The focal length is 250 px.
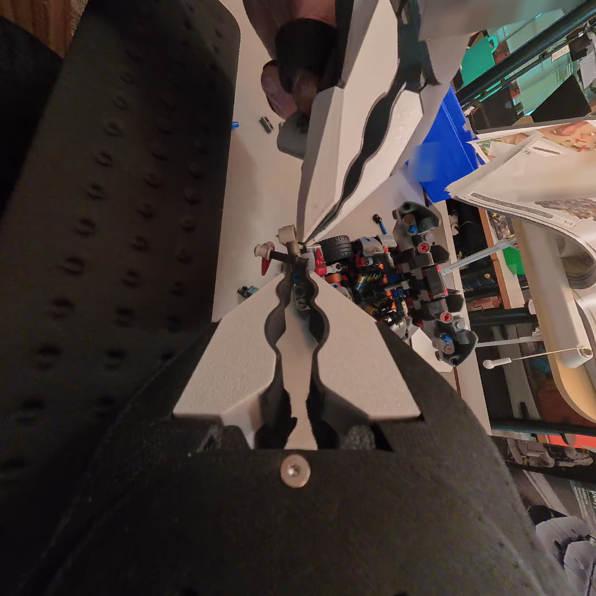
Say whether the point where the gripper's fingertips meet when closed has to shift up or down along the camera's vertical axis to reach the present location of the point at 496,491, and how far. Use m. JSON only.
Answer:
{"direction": "down", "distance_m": 0.054}

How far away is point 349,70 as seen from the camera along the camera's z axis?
0.101 meters

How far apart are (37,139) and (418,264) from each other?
0.220 meters

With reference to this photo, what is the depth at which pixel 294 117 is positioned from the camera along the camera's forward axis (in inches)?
5.51

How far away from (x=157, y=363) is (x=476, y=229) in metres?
2.119

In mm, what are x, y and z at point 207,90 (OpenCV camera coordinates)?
(-72, -165, 198)

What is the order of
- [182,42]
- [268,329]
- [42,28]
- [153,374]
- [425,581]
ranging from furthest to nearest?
[42,28]
[182,42]
[153,374]
[268,329]
[425,581]

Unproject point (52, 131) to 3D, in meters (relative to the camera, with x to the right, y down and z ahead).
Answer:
(-0.125, -0.085, 0.127)

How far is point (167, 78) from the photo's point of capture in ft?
0.578

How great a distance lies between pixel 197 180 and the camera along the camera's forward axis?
0.176 m

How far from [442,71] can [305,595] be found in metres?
0.209

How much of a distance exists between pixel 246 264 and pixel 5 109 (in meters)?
0.210

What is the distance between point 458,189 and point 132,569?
0.446 meters

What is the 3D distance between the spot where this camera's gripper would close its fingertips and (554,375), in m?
0.345

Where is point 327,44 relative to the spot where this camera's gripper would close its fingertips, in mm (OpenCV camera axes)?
(14, -106, -33)

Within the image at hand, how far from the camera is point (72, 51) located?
14.2 cm

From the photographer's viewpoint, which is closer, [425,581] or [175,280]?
[425,581]

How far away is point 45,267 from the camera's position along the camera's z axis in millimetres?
114

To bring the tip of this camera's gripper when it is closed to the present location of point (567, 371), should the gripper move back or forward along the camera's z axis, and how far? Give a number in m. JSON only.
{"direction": "forward", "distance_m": 0.132}

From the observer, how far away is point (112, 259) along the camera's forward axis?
0.132 metres

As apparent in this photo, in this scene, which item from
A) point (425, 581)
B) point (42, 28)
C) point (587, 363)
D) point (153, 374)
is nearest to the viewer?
point (425, 581)

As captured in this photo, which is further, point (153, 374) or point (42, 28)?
point (42, 28)

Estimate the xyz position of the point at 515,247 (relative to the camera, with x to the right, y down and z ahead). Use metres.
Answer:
(0.318, -0.074, 0.366)

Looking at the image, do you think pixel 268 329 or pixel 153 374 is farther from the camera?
pixel 153 374

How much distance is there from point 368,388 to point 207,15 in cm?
32.0

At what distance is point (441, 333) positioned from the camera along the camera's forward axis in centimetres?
18.0

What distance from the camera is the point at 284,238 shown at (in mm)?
137
